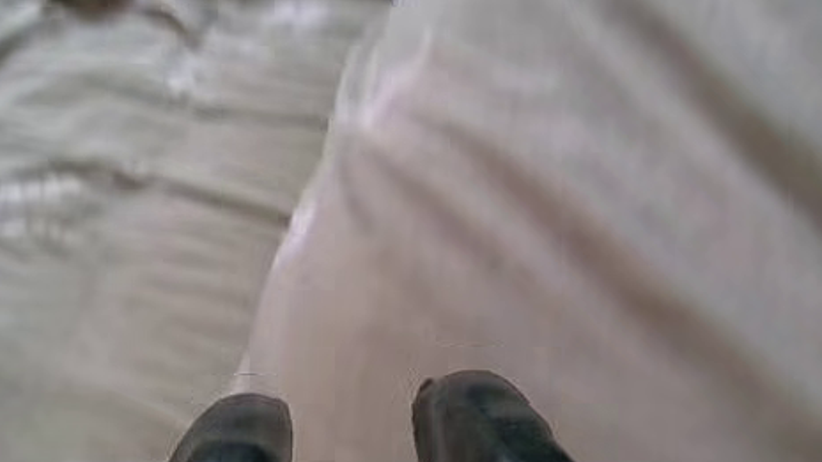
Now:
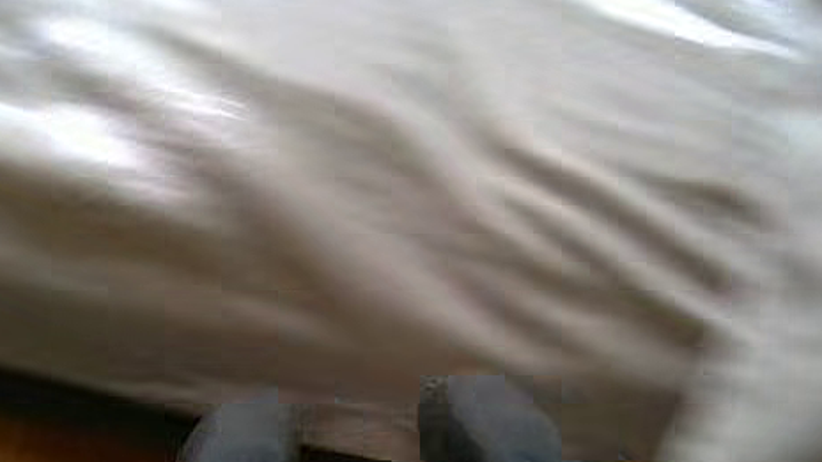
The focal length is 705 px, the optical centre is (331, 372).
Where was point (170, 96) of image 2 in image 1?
out of view
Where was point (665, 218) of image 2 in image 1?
out of view
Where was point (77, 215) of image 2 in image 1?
out of view
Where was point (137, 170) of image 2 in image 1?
out of view
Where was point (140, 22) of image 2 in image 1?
out of view
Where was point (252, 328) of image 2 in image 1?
out of view
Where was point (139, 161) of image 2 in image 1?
out of view
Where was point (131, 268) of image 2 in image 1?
out of view
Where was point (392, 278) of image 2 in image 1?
out of view
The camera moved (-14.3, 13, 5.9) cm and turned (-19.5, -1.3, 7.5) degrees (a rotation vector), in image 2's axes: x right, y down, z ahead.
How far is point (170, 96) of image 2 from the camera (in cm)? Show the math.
In image 1: out of view, so can't triangulate
Depth ~ 20.9 cm
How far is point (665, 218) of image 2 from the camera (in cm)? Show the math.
In image 1: out of view, so can't triangulate
Depth ~ 20.8 cm
